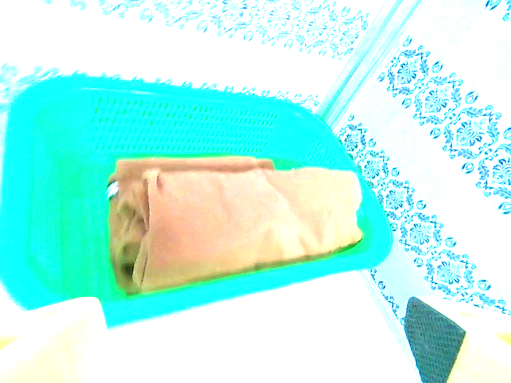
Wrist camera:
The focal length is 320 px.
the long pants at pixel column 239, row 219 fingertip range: 185 mm
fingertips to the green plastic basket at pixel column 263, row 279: 177 mm
